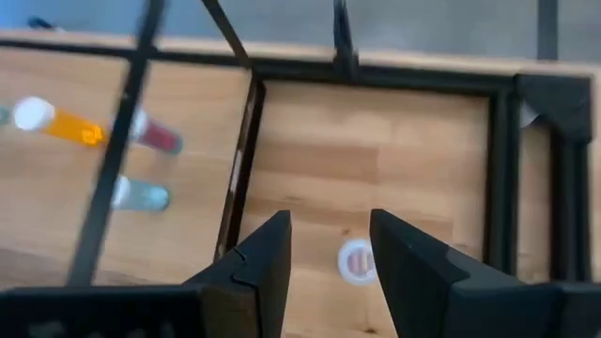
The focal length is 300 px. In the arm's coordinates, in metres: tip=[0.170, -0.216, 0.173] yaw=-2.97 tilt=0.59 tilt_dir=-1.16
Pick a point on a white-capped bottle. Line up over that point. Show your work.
White-capped bottle: pixel (357, 261)
Spot straight below the gripper: (349, 229)
Gap right in the image ≈ 0.007 m
Gap up in the image ≈ -0.029 m
Image right, in the arm's axes = (cos(yaw), sin(yaw)) = (cos(-2.97), sin(-2.97)) = (-0.985, -0.171)
Image up, in the arm's axes = (-sin(yaw), cos(yaw)) = (0.171, -0.985)
Move = gap right × image right + gap up × image up = 0.007 × (-0.985, -0.171) + (-0.029) × (0.171, -0.985) = (-0.012, 0.027) m
Target = tip + move = (0.170, -0.216) + (-0.012, 0.027) = (0.158, -0.189) m
Length of the move = √((-0.012)² + 0.027²) = 0.030 m
Lined up before the move (within 0.02 m)? 0.030 ≥ 0.02, so no
